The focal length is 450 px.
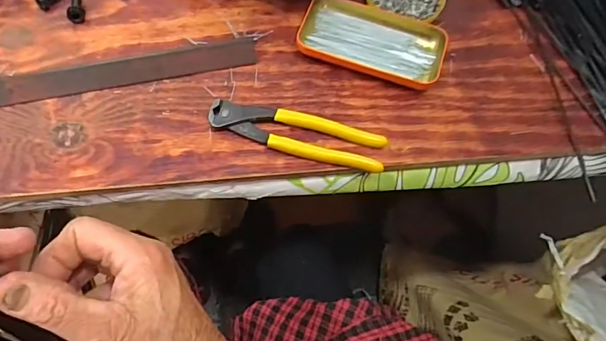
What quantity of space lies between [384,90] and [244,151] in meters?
0.159

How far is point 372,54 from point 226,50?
151 millimetres

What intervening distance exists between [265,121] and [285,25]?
0.124 m

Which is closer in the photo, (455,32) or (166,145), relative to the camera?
(166,145)

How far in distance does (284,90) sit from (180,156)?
12.5 cm

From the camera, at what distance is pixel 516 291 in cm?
86.2

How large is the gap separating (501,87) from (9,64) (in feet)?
1.660

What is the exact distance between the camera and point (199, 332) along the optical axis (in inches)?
9.65

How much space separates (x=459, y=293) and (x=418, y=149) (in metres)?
0.543

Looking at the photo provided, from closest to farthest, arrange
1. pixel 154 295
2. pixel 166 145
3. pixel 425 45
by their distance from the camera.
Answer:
pixel 154 295 < pixel 166 145 < pixel 425 45

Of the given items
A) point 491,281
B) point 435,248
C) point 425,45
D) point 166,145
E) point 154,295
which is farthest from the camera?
point 435,248

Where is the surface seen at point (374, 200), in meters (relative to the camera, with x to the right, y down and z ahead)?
(0.192, 0.081, 1.264)

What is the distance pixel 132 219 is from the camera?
1223 mm

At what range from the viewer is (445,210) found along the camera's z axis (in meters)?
1.196

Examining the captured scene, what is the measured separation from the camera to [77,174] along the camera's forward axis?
0.396 metres

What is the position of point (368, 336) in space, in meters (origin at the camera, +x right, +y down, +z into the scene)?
(0.070, 0.184, 0.514)

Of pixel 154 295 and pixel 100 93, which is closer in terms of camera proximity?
pixel 154 295

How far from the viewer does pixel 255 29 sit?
0.483 metres

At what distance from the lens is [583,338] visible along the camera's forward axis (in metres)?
0.490

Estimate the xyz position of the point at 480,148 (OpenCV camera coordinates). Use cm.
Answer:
(16.6, -2.1, 44.8)

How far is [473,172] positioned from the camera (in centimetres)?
46.6

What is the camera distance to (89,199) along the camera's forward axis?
0.416m

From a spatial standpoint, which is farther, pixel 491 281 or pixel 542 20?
pixel 491 281
